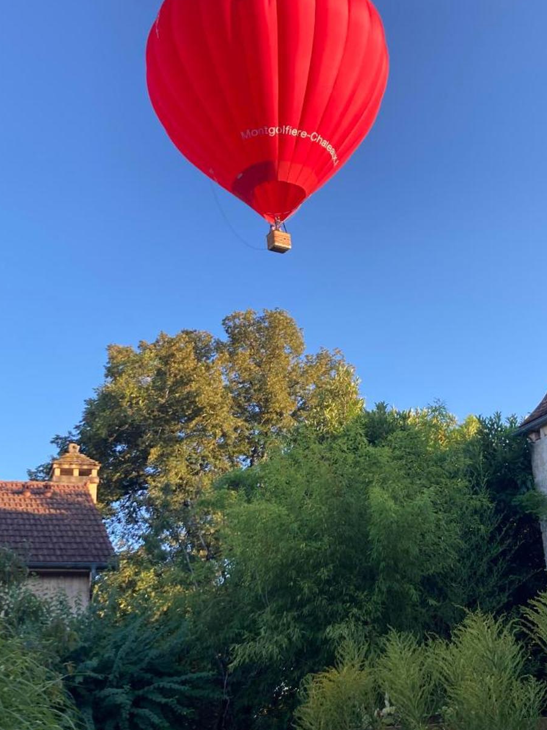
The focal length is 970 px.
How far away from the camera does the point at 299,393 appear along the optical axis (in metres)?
27.7

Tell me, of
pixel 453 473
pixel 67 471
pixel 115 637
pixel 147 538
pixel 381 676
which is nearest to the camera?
pixel 381 676

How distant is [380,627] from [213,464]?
44.4 feet

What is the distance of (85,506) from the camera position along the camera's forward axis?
2051 centimetres

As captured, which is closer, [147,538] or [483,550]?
[483,550]

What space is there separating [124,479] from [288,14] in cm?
1867

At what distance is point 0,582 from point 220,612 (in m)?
4.81

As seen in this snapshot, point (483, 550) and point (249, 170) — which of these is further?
point (483, 550)

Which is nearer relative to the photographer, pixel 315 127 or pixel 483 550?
pixel 315 127

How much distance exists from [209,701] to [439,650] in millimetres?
9992

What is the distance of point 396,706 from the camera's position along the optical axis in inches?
164

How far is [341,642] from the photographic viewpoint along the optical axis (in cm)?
1139

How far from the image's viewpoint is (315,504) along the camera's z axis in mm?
12866

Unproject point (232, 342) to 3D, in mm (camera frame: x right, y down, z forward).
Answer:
(-1186, -641, 28282)

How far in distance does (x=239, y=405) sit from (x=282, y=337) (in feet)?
8.42

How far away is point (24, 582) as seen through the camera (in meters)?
10.4

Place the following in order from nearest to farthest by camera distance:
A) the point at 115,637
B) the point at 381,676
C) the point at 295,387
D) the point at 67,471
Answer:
the point at 381,676 → the point at 115,637 → the point at 67,471 → the point at 295,387

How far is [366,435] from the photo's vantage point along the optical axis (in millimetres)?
18045

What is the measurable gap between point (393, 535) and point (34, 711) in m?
8.72

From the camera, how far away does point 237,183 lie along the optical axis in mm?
10239

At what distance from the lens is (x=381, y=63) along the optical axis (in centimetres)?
1032

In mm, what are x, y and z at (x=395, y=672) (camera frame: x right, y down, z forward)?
(530, 1339, 4188)

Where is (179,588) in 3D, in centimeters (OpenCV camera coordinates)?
(-173, 411, 1780)
